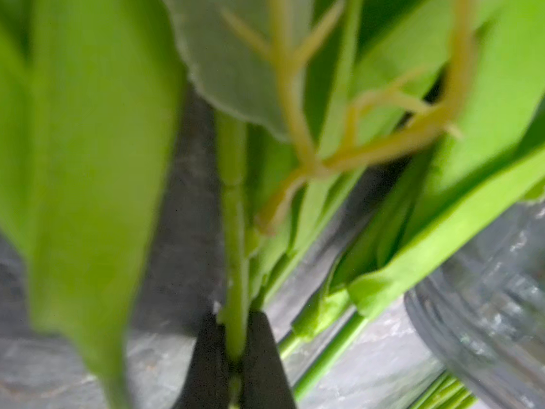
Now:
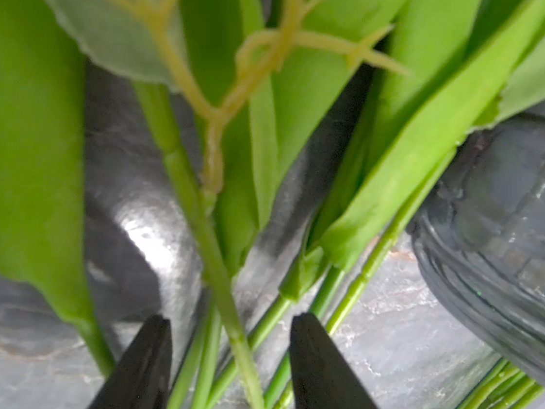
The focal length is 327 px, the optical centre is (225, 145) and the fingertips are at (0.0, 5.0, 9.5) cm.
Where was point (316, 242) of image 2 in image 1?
[340, 285]
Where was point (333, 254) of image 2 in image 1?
[360, 302]
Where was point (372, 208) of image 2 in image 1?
[410, 266]
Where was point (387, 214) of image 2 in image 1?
[421, 272]
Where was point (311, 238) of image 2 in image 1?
[334, 280]
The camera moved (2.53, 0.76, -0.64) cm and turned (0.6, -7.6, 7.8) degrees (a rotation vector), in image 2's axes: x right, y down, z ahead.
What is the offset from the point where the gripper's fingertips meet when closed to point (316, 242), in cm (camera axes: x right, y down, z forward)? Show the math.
Match in image 1: (340, 285)
Lens distortion: small
Corrected for the turn = (340, 285) rotated by (-0.6, 7.6, -7.8) degrees = (412, 277)
Disparity in x = 412 − 316 = 96 px
Pixels from centre = 412 − 225 = 187 px
Depth = (focal length × move right − pixels from centre × move ahead) ÷ disparity = (327 × 2.53 − 187 × (-0.64)) ÷ 96 = (827.31 − (-119.68)) ÷ 96 = 946.99 ÷ 96 = 9.9 cm
Right of the camera ≈ 2.7 cm
Down from the camera ≈ 2.7 cm
From the fingertips = (right, down, depth) − fingertips = (2.7, 2.7, 9.9) − (0.0, 5.0, 9.5) = (2.7, -2.3, 0.4) cm
Is that point where the fingertips would close? no
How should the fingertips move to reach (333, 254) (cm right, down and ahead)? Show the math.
Match in image 1: (360, 302)
Lens distortion: small
Corrected for the turn = (360, 302) rotated by (-0.6, 7.6, -7.8) degrees = (437, 293)
Disparity in x = 437 − 333 = 104 px
Pixels from centre = 437 − 225 = 212 px
Depth = (focal length × move right − pixels from centre × move ahead) ÷ disparity = (327 × 2.53 − 212 × (-0.64)) ÷ 104 = (827.31 − (-135.68)) ÷ 104 = 962.99 ÷ 104 = 9.3 cm
Right of the camera ≈ 3.1 cm
Down from the camera ≈ 2.9 cm
From the fingertips = (right, down, depth) − fingertips = (3.1, 2.9, 9.3) − (0.0, 5.0, 9.5) = (3.1, -2.1, -0.2) cm
Is that point where the fingertips would close? no
